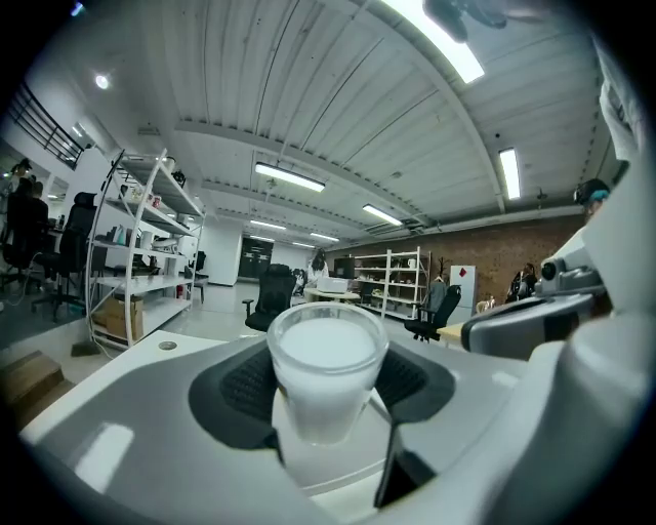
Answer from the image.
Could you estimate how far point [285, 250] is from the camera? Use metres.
5.125
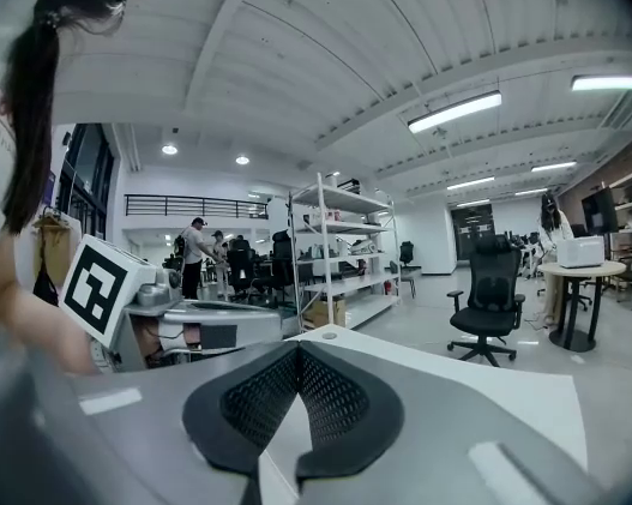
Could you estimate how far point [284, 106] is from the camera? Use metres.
1.632
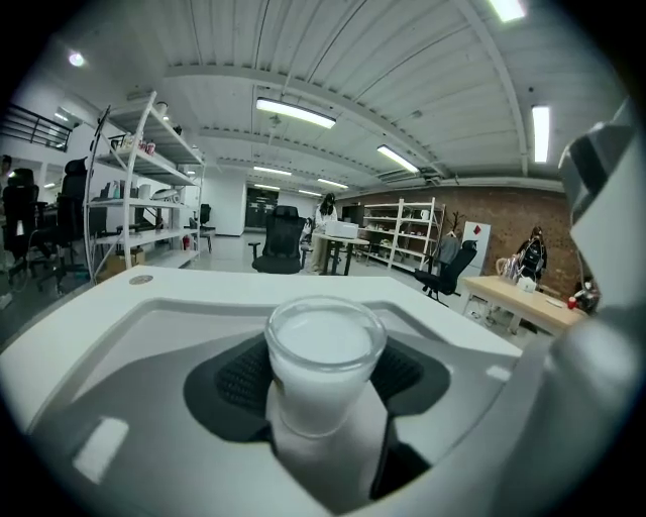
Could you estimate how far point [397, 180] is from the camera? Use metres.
3.352
